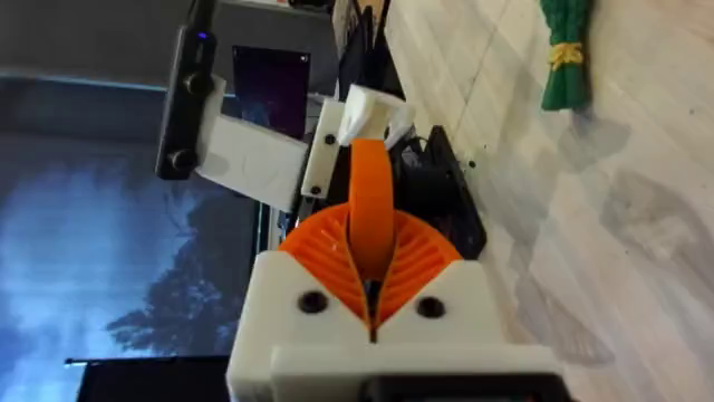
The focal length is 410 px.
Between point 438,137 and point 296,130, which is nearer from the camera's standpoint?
point 438,137

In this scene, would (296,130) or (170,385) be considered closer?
(170,385)

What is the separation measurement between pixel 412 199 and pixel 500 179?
105mm

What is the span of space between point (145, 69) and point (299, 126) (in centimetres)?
168.0

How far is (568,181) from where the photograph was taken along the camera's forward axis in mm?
310

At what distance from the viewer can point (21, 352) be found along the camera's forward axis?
7.720ft

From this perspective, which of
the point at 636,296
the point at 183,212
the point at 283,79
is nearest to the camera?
the point at 636,296

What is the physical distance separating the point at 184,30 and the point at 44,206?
118.75 inches

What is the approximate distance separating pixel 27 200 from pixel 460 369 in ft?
10.90

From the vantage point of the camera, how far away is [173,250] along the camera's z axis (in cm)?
278.2

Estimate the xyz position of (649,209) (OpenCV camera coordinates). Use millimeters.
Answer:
(171, 9, 242)

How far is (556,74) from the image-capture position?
0.30m

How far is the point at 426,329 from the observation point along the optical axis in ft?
0.40

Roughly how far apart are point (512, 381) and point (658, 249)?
0.612 ft

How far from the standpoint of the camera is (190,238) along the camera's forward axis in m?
2.85

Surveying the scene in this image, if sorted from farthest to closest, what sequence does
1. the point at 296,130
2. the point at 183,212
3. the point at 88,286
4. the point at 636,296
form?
1. the point at 183,212
2. the point at 88,286
3. the point at 296,130
4. the point at 636,296

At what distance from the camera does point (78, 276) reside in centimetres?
253.5

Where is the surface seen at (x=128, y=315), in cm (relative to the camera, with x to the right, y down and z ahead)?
(-145.9, 75.5, 255.2)

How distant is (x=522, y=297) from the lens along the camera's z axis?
358 mm

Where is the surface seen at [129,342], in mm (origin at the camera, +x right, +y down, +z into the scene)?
(-1427, 907, 2507)

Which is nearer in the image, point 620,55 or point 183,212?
point 620,55

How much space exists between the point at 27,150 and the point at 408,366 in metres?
3.51

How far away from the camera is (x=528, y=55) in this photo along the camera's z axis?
370 millimetres
